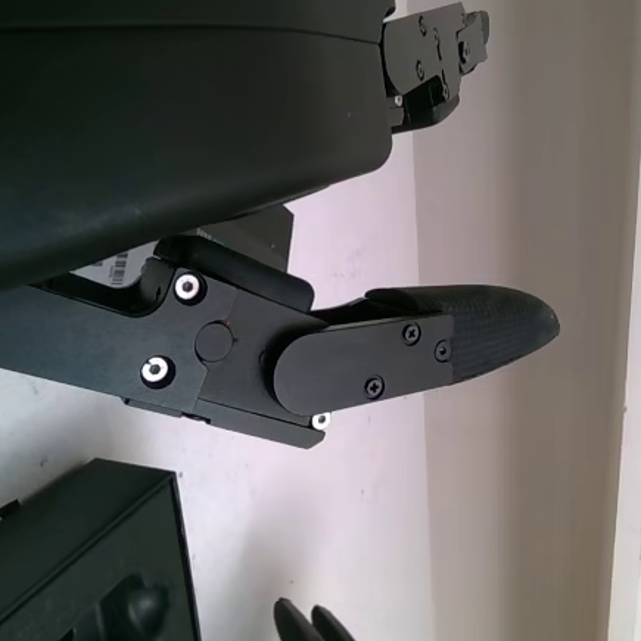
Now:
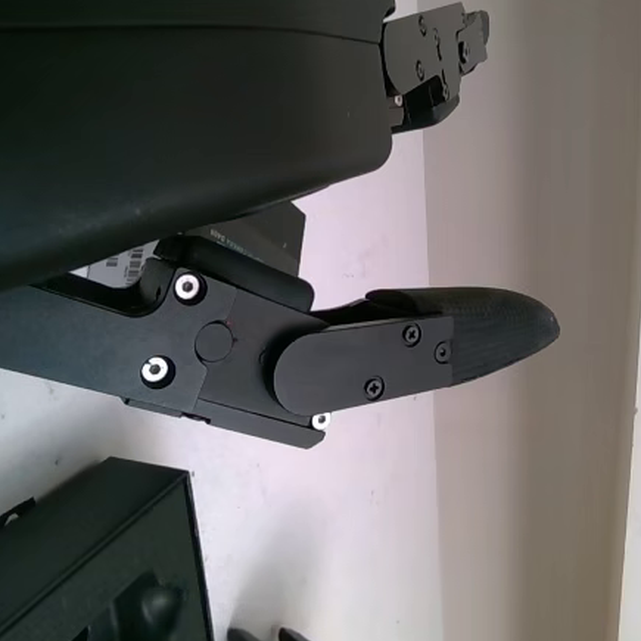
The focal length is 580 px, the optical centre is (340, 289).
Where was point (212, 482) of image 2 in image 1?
[200, 483]
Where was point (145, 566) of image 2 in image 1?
[130, 568]
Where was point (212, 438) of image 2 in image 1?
[201, 439]
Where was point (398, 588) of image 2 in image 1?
[389, 588]
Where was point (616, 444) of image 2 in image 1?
[606, 442]
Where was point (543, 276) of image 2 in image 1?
[532, 275]
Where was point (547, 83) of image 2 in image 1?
[536, 83]
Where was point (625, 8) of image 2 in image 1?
[613, 8]
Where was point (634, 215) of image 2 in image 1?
[623, 215]
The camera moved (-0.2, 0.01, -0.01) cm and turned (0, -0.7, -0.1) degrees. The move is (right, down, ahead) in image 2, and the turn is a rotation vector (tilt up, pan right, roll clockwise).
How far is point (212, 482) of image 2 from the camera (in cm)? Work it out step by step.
Same point in image 1: (200, 483)
Lens distortion: small
Without the rotation = (200, 483) rotated by (0, 0.7, 0.1) degrees = (207, 482)
Disparity in x = 207 - 212 = -5 px, too small to triangulate
Depth by eye: about 24.3 cm
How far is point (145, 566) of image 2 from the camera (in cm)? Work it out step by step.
Same point in image 1: (130, 568)
Lens distortion: small
Without the rotation = (130, 568) rotated by (0, 0.7, 0.1) degrees = (137, 566)
Disparity in x = 137 - 145 = -8 px, too small to triangulate
Depth by eye: about 16.4 cm
